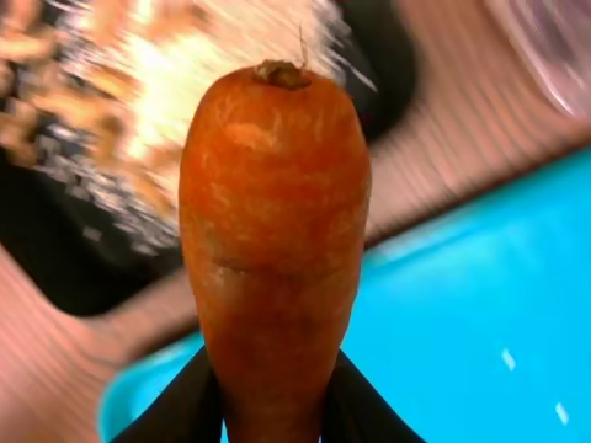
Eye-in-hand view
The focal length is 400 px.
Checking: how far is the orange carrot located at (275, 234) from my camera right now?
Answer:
Depth: 5.5 centimeters.
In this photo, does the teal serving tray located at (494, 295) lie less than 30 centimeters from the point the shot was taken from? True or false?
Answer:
True.
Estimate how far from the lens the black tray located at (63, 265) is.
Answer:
It's roughly 19.4 centimeters from the lens.
